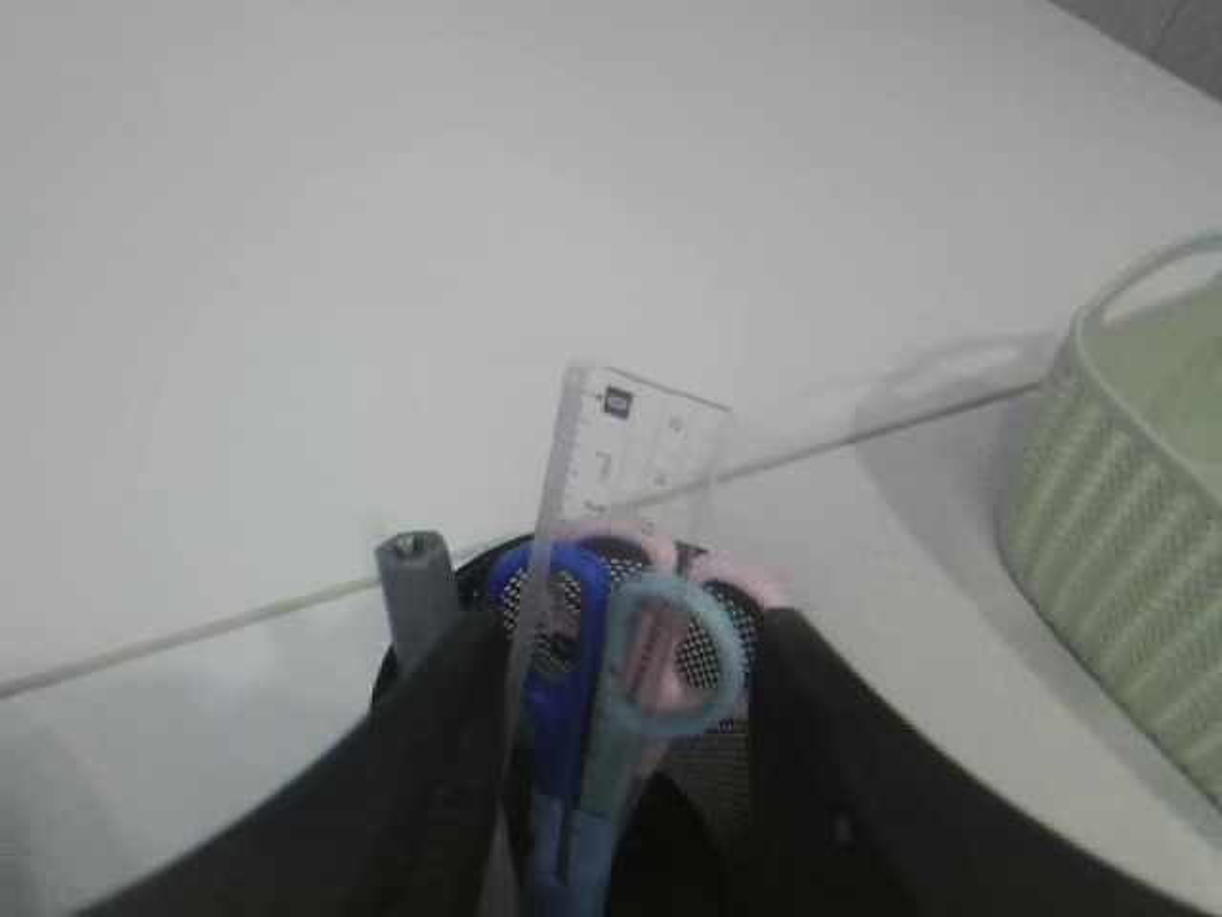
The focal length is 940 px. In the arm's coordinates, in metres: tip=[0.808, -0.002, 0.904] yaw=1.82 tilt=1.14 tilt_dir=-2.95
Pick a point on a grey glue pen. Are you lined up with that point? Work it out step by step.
Grey glue pen: at (415, 585)
Spot straight below the gripper: below the image
Gap right in the image ≈ -0.031 m
Gap up in the image ≈ 0.025 m
Image right, in the arm's axes = (cos(yaw), sin(yaw)) = (cos(1.82), sin(1.82)) = (-0.247, 0.969)
Image up, in the arm's axes = (-sin(yaw), cos(yaw)) = (-0.969, -0.247)
Move = gap right × image right + gap up × image up = -0.031 × (-0.247, 0.969) + 0.025 × (-0.969, -0.247) = (-0.017, -0.036) m
New position = tip + move = (0.808, -0.002) + (-0.017, -0.036) = (0.791, -0.038) m
Distance to move = √((-0.017)² + (-0.036)²) = 0.040 m
Lined up (within 0.02 m)? 0.040 ≥ 0.02, so no
